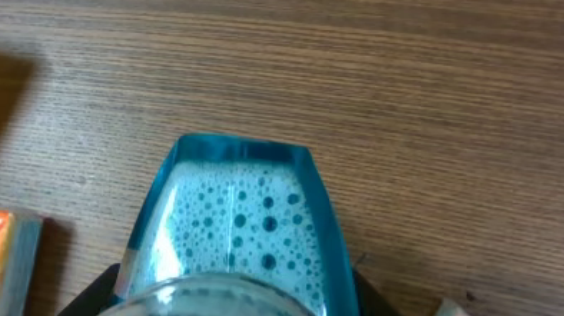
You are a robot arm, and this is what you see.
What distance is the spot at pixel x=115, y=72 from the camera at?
8.5 inches

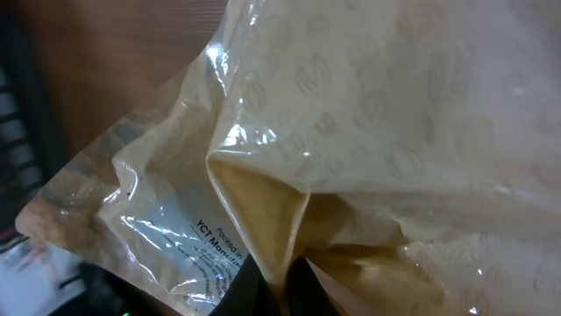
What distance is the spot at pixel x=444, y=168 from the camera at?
4.6 inches

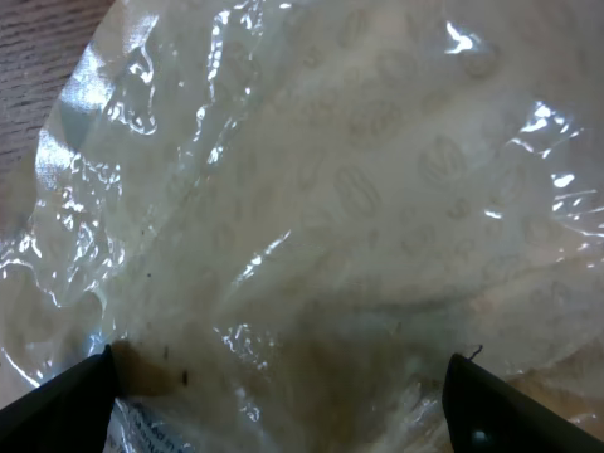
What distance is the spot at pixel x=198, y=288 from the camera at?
3.8 inches

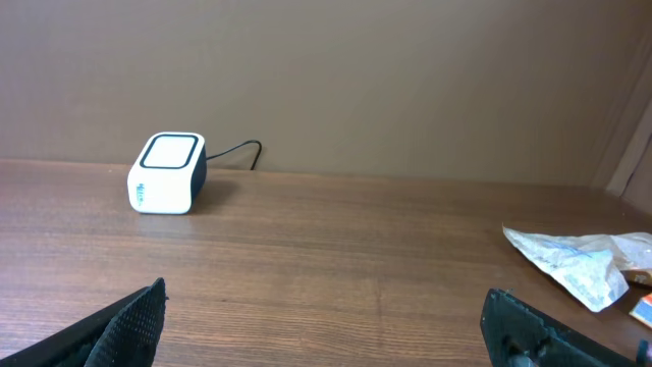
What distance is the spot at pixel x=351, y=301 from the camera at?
13.5 inches

